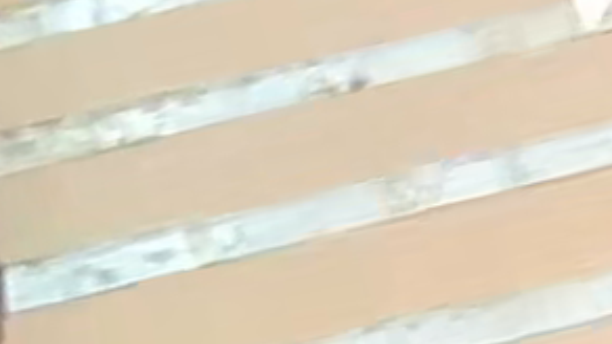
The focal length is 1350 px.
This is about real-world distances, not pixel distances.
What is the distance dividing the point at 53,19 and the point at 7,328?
0.241ft

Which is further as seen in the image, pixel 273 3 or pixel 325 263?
pixel 273 3

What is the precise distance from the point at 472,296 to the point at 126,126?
8.7cm

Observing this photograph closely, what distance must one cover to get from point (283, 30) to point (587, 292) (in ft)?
0.307

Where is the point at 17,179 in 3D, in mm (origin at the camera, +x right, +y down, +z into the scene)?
(-63, 1, 308)

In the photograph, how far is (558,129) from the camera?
29.5 centimetres

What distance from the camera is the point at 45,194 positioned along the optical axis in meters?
0.306

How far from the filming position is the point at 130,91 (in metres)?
0.314

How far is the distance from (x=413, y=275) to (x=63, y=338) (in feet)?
0.242

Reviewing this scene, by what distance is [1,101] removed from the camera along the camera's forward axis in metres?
0.317

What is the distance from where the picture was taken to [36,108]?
31.6 cm

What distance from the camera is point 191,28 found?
319 mm

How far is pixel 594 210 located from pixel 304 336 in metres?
0.067

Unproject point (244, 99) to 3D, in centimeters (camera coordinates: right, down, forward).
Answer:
(-1.4, -1.6, 30.9)

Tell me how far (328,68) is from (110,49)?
0.051m

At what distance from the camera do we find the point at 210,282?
0.963 feet

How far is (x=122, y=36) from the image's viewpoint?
1.050ft

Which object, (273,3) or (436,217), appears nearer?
(436,217)

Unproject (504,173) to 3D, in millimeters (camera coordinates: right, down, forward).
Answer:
(43, 0, 293)

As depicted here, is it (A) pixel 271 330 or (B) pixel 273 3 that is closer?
(A) pixel 271 330

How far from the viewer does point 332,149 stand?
0.301 metres
